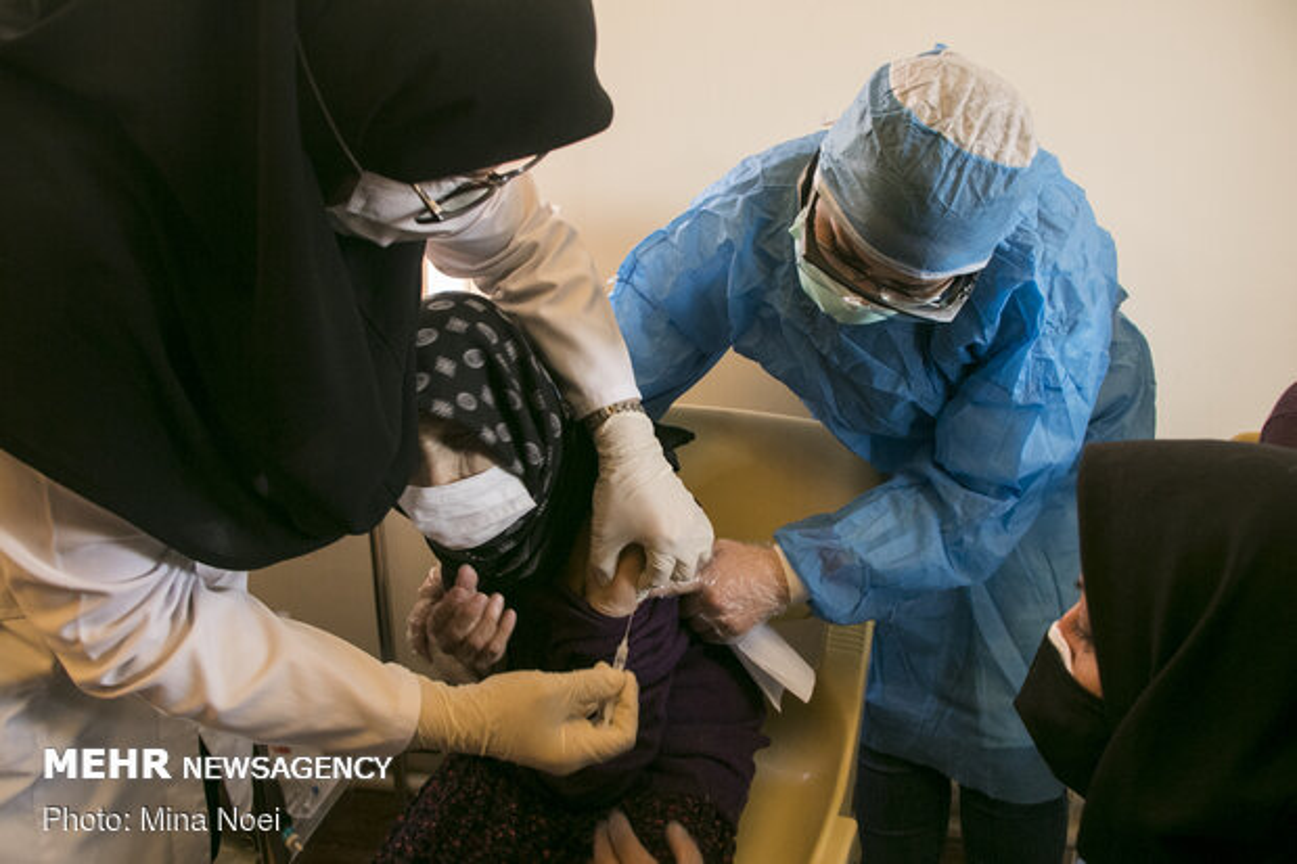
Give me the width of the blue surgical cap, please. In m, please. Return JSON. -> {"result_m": 0.222}
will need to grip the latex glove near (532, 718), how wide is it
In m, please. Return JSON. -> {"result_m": 0.088}
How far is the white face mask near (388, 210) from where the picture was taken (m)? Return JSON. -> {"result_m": 0.797}
